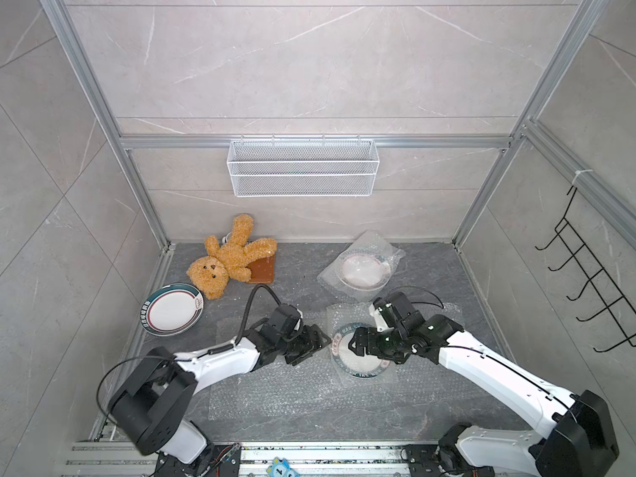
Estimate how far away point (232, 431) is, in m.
0.799
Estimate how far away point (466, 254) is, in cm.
125.3
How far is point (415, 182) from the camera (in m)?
1.066
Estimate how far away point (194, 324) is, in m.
0.970
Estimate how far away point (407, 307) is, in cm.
63.5
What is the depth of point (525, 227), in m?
0.930
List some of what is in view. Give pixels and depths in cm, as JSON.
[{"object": "white wire mesh basket", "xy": [335, 172], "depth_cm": 89.6}, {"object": "brown wooden block", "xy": [262, 268], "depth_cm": 110.7}, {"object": "brown teddy bear", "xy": [210, 276], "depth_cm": 101.9}]
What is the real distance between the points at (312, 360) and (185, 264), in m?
0.601
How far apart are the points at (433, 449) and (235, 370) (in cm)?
55.6
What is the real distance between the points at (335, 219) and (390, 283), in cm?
31.7
